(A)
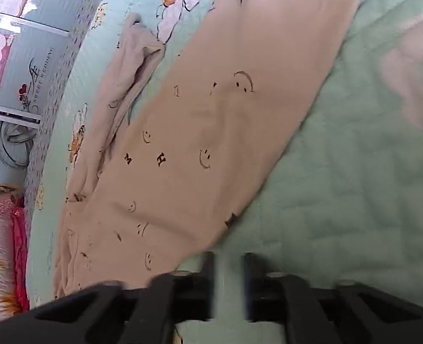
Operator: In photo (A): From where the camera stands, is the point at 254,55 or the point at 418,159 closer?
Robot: the point at 418,159
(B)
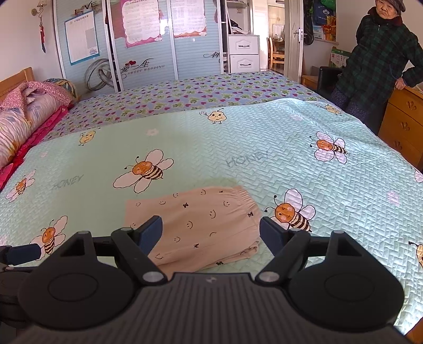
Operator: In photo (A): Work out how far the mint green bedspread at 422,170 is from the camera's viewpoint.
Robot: 97 mm
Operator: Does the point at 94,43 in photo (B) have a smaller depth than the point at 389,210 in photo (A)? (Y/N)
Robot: N
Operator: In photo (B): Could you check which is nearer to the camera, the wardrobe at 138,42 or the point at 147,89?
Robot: the point at 147,89
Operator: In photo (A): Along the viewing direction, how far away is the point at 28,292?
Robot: 969 mm
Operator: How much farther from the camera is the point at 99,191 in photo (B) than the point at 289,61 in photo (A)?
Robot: 301 mm
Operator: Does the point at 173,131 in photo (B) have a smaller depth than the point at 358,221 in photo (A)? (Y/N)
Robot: N
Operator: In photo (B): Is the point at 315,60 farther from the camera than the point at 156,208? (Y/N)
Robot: Y
